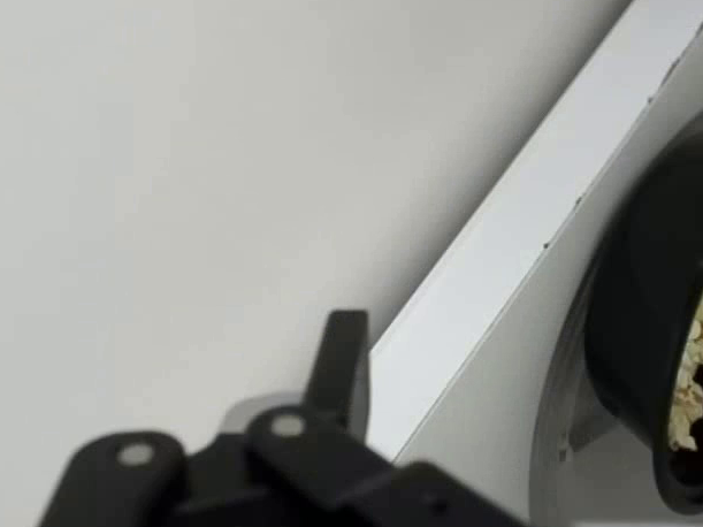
- The bowl near x=654, y=285 from the surface at x=573, y=436, distance? A rough figure will do.
- 4 inches
- Is the separation between the surface at x=222, y=511 and the camera under 2.7 inches? Write 1 for yes and 0 for no.
- 0
- Depth of the surface at x=536, y=384 from the viewer? A rough figure will do.
- 14 inches
- Do you think the surface at x=533, y=498 or the surface at x=310, y=274 is closer to the camera?
- the surface at x=310, y=274
- Determine the distance from the surface at x=536, y=384 to the surface at x=222, y=511. A rough figure will do.
- 10 inches
- is the camera less than 16 inches away from the bowl near x=654, y=285
Write 1 for yes and 0 for no.
- 1
- Please tell me the depth of the surface at x=314, y=177 as seen from the camera. A rough figure will do.
- 12 inches
